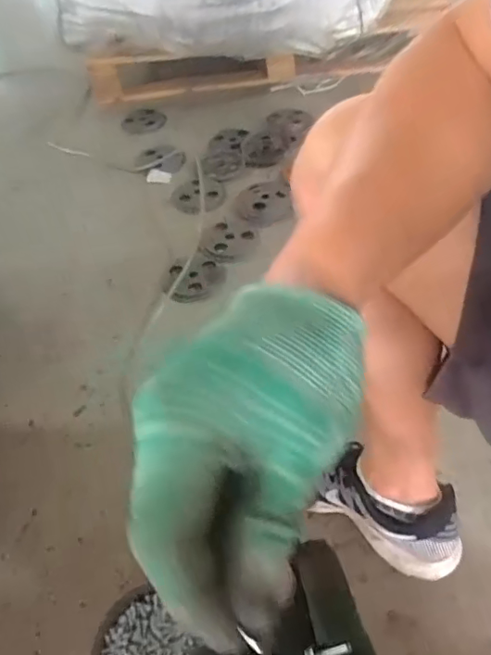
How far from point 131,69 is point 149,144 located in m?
0.344

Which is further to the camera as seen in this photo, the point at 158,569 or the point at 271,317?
the point at 271,317

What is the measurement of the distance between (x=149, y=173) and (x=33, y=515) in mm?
818

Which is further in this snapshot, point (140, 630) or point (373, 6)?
point (373, 6)

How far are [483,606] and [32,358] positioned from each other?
2.532 ft

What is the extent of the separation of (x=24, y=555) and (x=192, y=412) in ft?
2.114

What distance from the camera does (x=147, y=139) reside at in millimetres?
1364

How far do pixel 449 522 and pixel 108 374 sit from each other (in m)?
0.572

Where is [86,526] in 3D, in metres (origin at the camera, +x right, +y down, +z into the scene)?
(-0.216, 0.271, 0.716)

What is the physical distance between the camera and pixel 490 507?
0.688 metres

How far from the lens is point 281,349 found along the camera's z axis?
0.195 metres

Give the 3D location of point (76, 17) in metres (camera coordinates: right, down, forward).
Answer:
(-0.417, -0.767, 1.275)

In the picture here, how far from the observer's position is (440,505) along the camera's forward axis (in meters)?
0.585

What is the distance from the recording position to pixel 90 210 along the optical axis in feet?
3.890

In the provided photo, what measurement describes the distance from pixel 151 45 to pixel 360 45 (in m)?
0.607

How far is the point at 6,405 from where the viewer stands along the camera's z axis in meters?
0.858

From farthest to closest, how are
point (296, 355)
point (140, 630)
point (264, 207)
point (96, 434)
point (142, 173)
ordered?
point (142, 173), point (264, 207), point (96, 434), point (140, 630), point (296, 355)

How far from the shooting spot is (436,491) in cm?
57.7

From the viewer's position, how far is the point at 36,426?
2.700ft

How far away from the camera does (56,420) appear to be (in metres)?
0.831

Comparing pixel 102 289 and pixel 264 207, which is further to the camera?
pixel 264 207

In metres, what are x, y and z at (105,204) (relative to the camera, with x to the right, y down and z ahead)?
(-0.325, -0.286, 1.202)

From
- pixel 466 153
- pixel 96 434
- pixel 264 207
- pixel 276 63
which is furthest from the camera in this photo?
pixel 276 63
